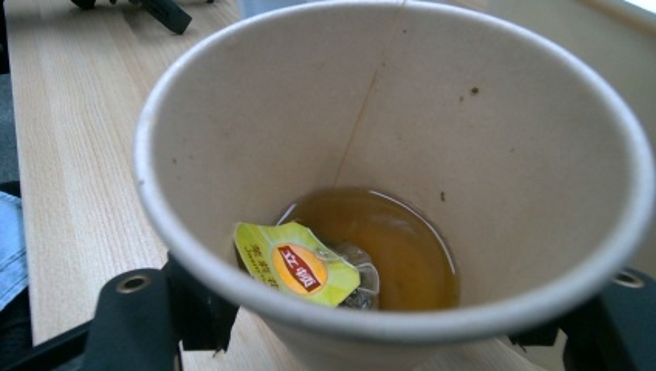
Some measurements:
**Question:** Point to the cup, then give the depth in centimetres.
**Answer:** x=401, y=139, 12.7 centimeters

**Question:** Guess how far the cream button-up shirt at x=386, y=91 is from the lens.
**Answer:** Not in this picture

